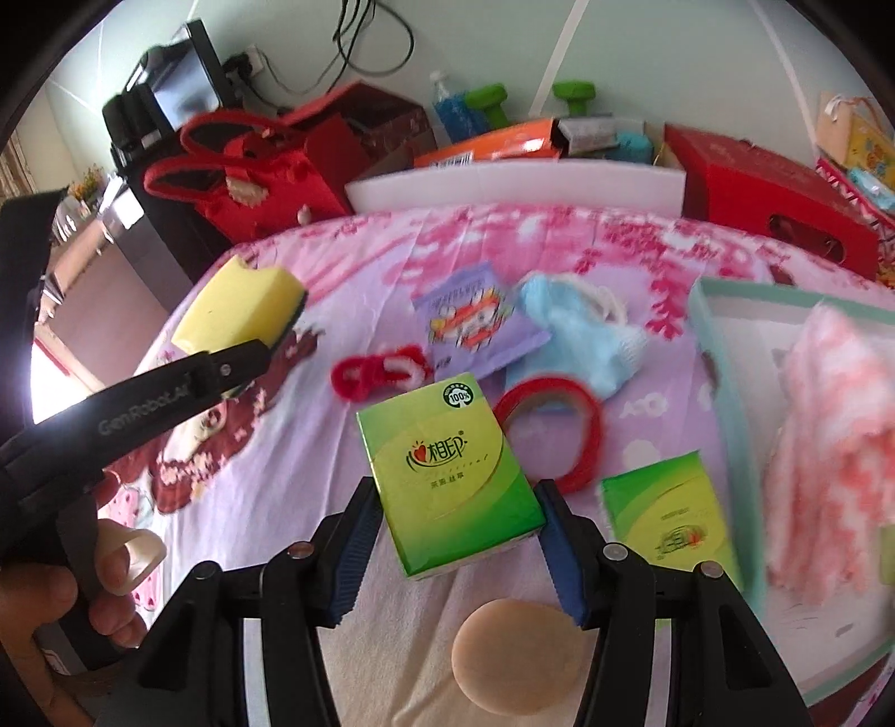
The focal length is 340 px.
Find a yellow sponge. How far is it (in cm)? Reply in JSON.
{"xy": [244, 303], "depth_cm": 15.4}
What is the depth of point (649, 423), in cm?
15.0
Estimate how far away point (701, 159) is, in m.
0.25
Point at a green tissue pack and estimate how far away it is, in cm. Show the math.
Position in the image: (458, 498)
Edges: (381, 499), (511, 450)
Apparent size = √((511 - 381)² + (499 - 450)²) = 139 px
Physical size ≈ 4.4 cm
Distance from the camera = focal length × physical size / apparent size = 340 × 4.4 / 139 = 10.8 cm
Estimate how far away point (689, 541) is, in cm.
9.5
